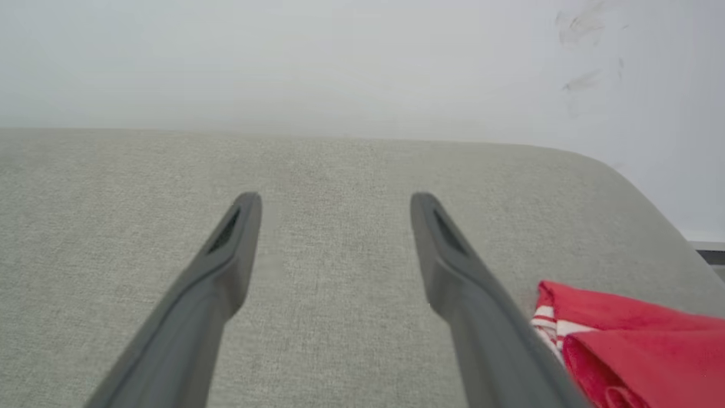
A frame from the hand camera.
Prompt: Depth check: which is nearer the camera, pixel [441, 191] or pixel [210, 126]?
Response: Pixel [441, 191]

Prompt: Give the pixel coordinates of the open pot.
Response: Not in this picture

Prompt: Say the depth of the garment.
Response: Approximately 8.1 inches

